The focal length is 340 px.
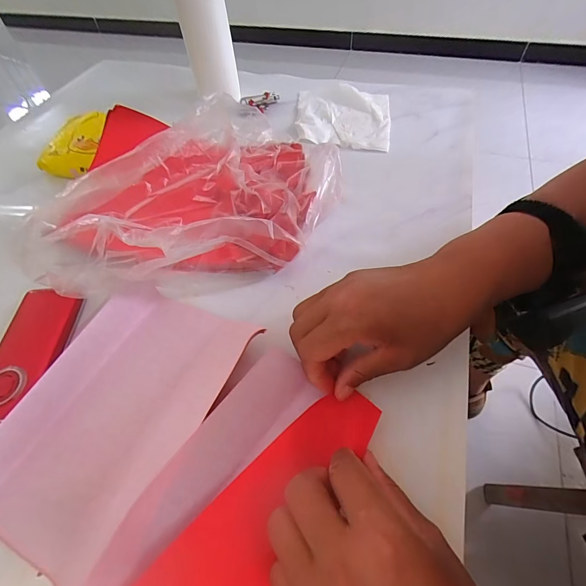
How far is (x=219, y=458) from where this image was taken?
0.216 meters

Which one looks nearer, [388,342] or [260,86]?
[388,342]

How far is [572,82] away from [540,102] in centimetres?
8.5

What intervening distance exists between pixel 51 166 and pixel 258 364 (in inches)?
15.48

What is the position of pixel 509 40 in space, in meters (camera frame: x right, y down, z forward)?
(0.612, -0.717, 0.963)

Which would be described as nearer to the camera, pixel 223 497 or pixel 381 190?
pixel 223 497

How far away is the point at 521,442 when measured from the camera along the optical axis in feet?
2.092

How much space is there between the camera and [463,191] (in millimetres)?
388

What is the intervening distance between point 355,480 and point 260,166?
0.321 metres

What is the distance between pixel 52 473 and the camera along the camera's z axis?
23.3cm

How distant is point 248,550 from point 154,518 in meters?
0.058

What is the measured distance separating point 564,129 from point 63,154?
128.0 cm

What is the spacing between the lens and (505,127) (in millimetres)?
1001

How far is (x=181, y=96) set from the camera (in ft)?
1.730

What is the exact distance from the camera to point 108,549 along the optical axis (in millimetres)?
177

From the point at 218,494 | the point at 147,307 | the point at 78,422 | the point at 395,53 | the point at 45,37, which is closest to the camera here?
the point at 218,494

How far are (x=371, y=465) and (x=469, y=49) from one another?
1251mm

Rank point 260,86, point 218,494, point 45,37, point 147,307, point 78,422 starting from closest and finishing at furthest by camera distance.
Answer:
point 218,494 < point 78,422 < point 147,307 < point 260,86 < point 45,37

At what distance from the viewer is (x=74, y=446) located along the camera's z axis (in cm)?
24.2

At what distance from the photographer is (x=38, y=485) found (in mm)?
231

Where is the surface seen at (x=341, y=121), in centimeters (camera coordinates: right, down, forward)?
(6.6, -23.6, 46.8)

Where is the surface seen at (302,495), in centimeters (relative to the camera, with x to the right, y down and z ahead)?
(0.5, 10.8, 18.3)

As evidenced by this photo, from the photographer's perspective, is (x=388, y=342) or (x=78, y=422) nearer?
(x=388, y=342)
